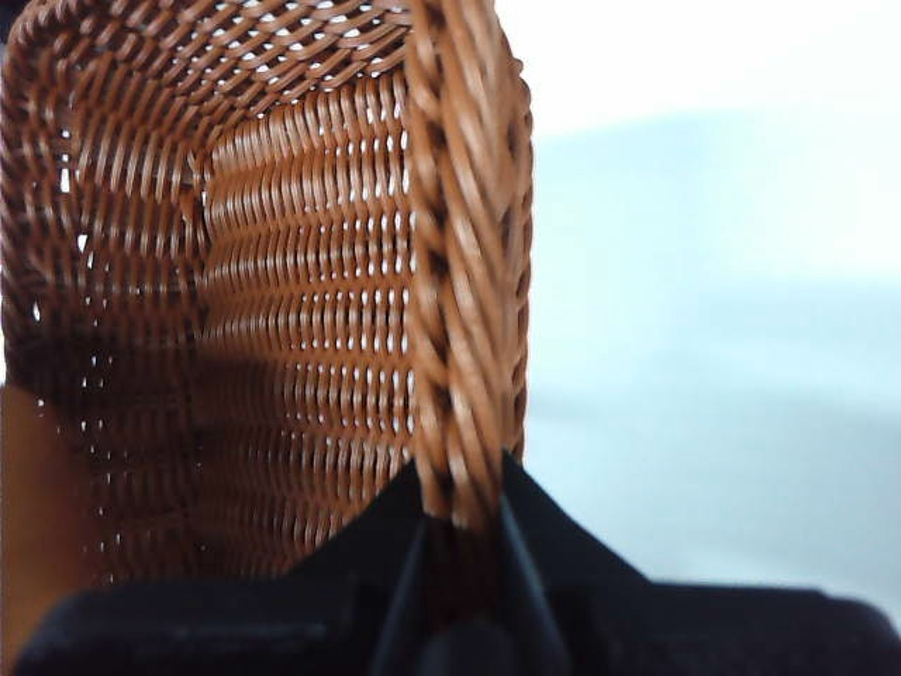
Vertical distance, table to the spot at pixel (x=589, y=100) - 0.0 inches
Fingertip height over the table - 6.6 inches
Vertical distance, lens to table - 11.2 inches
